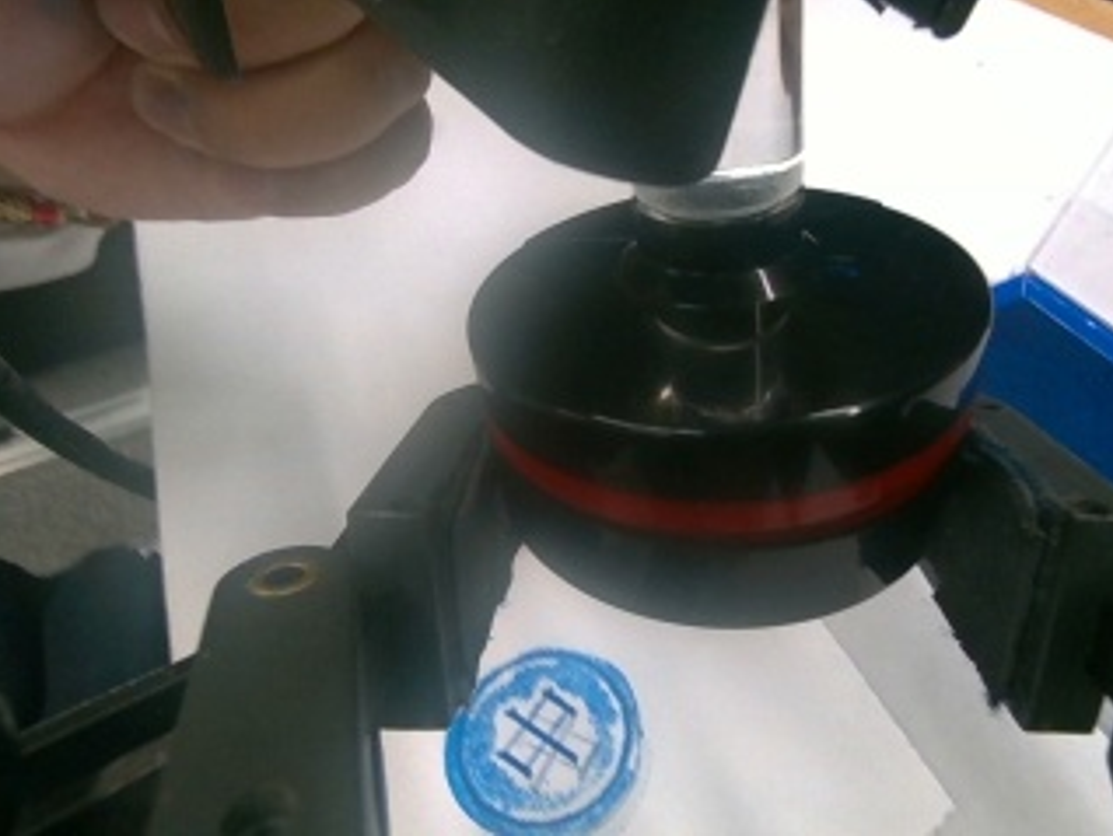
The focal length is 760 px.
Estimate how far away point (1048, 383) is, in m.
0.22
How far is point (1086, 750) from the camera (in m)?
0.17
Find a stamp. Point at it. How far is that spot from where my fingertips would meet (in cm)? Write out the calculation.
Where the fingertips would meet: at (709, 460), depth ≈ 11.2 cm
Stamp: at (544, 736), depth ≈ 17.2 cm
Ahead = object depth − fingertip depth = 17.2 − 11.2 = 6.0 cm
Right of the fingertips ≈ -3.3 cm
Down from the fingertips ≈ 6.6 cm
Total distance = √(ahead² + right² + down²) = √(6.0² + (-3.3)² + 6.6²) = 9.5 cm
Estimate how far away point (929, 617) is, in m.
0.19
